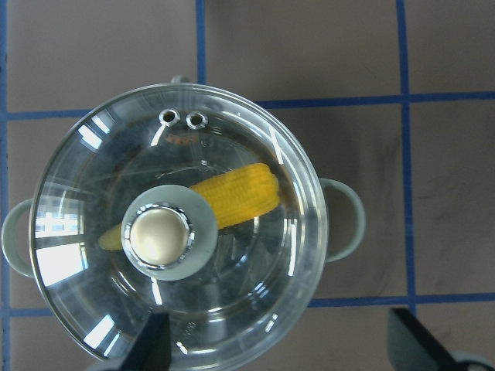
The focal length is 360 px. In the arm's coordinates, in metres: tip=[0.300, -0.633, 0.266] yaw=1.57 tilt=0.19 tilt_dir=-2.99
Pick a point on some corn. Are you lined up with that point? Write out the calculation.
Corn: pixel (240, 195)
Going straight down, the gripper lands at: (268, 261)
Offset right in the picture ≈ -0.025 m
Offset up in the picture ≈ 0.065 m
Picture right, in the arm's axes = (cos(yaw), sin(yaw)) = (cos(1.57), sin(1.57)) = (0.001, 1.000)
Picture up, in the arm's axes = (-sin(yaw), cos(yaw)) = (-1.000, 0.001)
Move = offset right × picture right + offset up × picture up = -0.025 × (0.001, 1.000) + 0.065 × (-1.000, 0.001) = (-0.065, -0.025) m
Target = tip + move = (0.300, -0.633) + (-0.065, -0.025) = (0.235, -0.658) m
Length of the move = √((-0.065)² + (-0.025)²) = 0.070 m
Lined up (within 0.02 m)? 0.070 ≥ 0.02, so no
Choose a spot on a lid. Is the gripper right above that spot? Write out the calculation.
Lid: pixel (145, 162)
Going straight down, the gripper lands at: (268, 261)
Offset right in the picture ≈ -0.123 m
Offset up in the picture ≈ 0.101 m
Picture right, in the arm's axes = (cos(yaw), sin(yaw)) = (cos(1.57), sin(1.57)) = (0.001, 1.000)
Picture up, in the arm's axes = (-sin(yaw), cos(yaw)) = (-1.000, 0.001)
Move = offset right × picture right + offset up × picture up = -0.123 × (0.001, 1.000) + 0.101 × (-1.000, 0.001) = (-0.101, -0.123) m
Target = tip + move = (0.300, -0.633) + (-0.101, -0.123) = (0.199, -0.756) m
Length of the move = √((-0.101)² + (-0.123)²) = 0.159 m
Lined up (within 0.02 m)? 0.159 ≥ 0.02, so no
